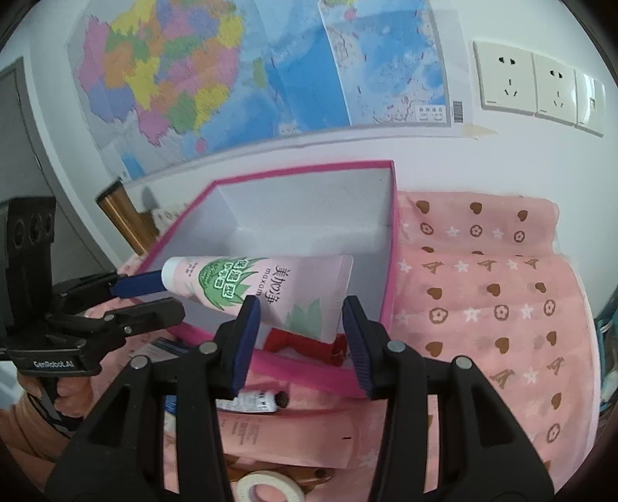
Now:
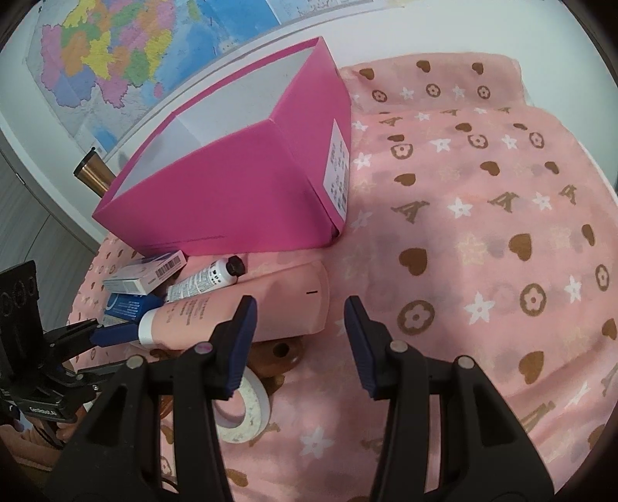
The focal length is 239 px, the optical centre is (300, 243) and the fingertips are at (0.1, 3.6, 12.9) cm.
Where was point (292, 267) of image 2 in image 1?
[330, 410]
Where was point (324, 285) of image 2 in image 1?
[356, 434]
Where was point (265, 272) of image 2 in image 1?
[305, 407]
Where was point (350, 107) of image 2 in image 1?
[398, 239]
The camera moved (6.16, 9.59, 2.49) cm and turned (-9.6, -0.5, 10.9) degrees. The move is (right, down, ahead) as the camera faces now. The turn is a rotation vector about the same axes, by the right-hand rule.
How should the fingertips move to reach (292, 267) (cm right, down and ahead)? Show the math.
Match in image 1: (330, 410)
Lens distortion: too large to triangulate
Depth: about 17.1 cm
Right of the camera = (x - centre x) * depth / focal length = (292 - 300) * 17.1 / 239 = -0.6 cm
Down from the camera = (y - centre y) * depth / focal length = (267 - 243) * 17.1 / 239 = 1.7 cm
Offset = (right, down, depth) - fingertips = (-0.6, 1.7, 17.1) - (0.1, 3.6, 12.9) = (-0.7, -1.9, 4.2) cm
Between the fingers? no
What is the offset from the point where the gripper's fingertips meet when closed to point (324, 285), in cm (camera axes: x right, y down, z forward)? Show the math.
Match in image 1: (356, 434)
Lens distortion: too large to triangulate
Depth: about 15.3 cm
Right of the camera = (x - centre x) * depth / focal length = (324 - 300) * 15.3 / 239 = 1.5 cm
Down from the camera = (y - centre y) * depth / focal length = (285 - 243) * 15.3 / 239 = 2.7 cm
Offset = (right, down, depth) - fingertips = (1.5, 2.7, 15.3) - (0.1, 3.6, 12.9) = (1.4, -0.9, 2.4) cm
Between the fingers? no
